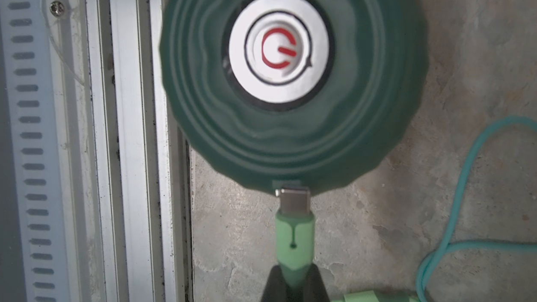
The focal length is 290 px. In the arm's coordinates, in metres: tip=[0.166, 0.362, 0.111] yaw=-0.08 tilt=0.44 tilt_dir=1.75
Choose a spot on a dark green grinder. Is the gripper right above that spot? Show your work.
Dark green grinder: pixel (294, 130)
Where the gripper would land: (311, 189)
Offset right in the image ≈ 0.001 m
Offset up in the image ≈ 0.047 m
Image right, in the arm's axes = (cos(yaw), sin(yaw)) = (cos(-0.08), sin(-0.08)) = (0.997, -0.080)
Image up, in the arm's axes = (-sin(yaw), cos(yaw)) = (0.080, 0.997)
Move = offset right × image right + offset up × image up = 0.001 × (0.997, -0.080) + 0.047 × (0.080, 0.997) = (0.005, 0.047) m
New position = tip + move = (0.166, 0.362) + (0.005, 0.047) = (0.171, 0.409) m
Length of the move = √(0.005² + 0.047²) = 0.047 m
Lined up (within 0.02 m)? 0.047 ≥ 0.02, so no
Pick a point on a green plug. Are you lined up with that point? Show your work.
Green plug: pixel (295, 232)
Where the gripper would land: (311, 189)
Offset right in the image ≈ 0.002 m
Offset up in the image ≈ 0.021 m, after correcting for the viewing angle (in raw pixels, the point is below the landing spot)
Image right, in the arm's axes = (cos(yaw), sin(yaw)) = (cos(-0.08), sin(-0.08)) = (0.997, -0.080)
Image up, in the arm's axes = (-sin(yaw), cos(yaw)) = (0.080, 0.997)
Move = offset right × image right + offset up × image up = 0.002 × (0.997, -0.080) + 0.021 × (0.080, 0.997) = (0.004, 0.021) m
New position = tip + move = (0.166, 0.362) + (0.004, 0.021) = (0.170, 0.383) m
Length of the move = √(0.004² + 0.021²) = 0.021 m
Lined up (within 0.02 m)? 0.021 ≥ 0.02, so no
